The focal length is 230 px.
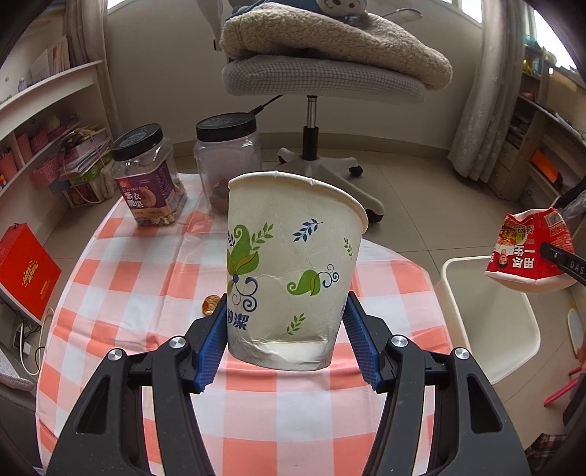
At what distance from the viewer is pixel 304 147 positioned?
0.698 meters

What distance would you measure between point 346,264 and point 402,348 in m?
0.043

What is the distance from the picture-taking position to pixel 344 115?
1.050m

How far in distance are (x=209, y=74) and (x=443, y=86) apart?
1.005 m

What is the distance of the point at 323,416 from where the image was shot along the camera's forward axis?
0.177 meters

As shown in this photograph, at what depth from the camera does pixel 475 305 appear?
1.237ft

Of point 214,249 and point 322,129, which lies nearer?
point 214,249

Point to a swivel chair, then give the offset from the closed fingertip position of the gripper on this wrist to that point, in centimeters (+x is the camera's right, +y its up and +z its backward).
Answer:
(314, 81), offset (4.5, 31.1, -18.3)

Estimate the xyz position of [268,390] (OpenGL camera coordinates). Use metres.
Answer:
(-0.021, -0.154, -0.198)

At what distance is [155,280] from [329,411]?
28.4cm

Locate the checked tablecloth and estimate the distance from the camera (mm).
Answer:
(120,293), 267 mm

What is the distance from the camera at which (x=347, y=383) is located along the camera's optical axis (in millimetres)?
201

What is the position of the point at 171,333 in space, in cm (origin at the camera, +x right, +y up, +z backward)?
(-14.4, -11.2, -23.4)

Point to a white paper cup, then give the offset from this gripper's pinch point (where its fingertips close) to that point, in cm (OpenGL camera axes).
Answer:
(289,264), offset (0.1, 2.6, 4.3)

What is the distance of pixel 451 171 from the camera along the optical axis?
43.36 inches

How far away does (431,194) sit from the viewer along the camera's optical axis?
2.980 ft

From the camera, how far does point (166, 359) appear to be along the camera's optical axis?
6.3 centimetres

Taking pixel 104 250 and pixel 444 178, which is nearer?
pixel 104 250

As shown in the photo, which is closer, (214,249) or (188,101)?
(214,249)

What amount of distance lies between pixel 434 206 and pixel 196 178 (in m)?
0.936
